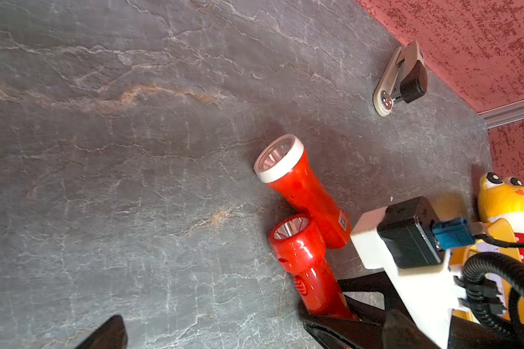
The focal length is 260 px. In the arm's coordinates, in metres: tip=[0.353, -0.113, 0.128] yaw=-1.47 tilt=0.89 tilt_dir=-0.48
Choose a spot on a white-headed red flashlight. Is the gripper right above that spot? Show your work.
White-headed red flashlight: pixel (300, 186)
Where the gripper would land: (166, 287)
Offset right in the image ≈ 0.098 m
Offset up in the image ≈ 0.075 m
Image right, in the arm's axes = (cos(yaw), sin(yaw)) = (cos(-1.47), sin(-1.47)) = (0.101, -0.995)
Image up, in the arm's axes = (-sin(yaw), cos(yaw)) = (0.995, 0.101)
Move = offset right × image right + offset up × image up = 0.098 × (0.101, -0.995) + 0.075 × (0.995, 0.101) = (0.085, -0.090) m
Goal = tip + move = (0.353, -0.113) + (0.085, -0.090) = (0.438, -0.203) m
Distance to move = √(0.085² + (-0.090)²) = 0.124 m
Lined up (within 0.02 m)? 0.124 ≥ 0.02, so no
